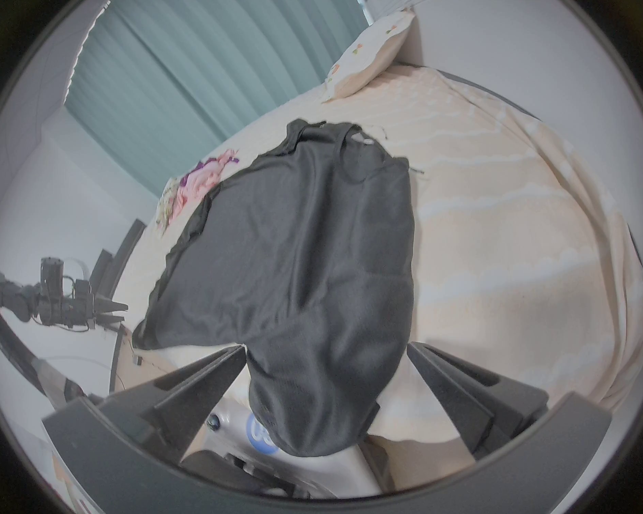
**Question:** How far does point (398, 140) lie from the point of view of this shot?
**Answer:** Depth: 0.230 meters.

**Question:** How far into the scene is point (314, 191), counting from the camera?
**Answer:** About 0.217 meters from the camera.

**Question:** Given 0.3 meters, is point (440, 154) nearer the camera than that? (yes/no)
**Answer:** Yes.

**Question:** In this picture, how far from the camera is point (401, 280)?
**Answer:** The camera is 0.114 meters from point (401, 280).

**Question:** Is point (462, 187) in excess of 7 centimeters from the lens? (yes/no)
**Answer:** Yes.

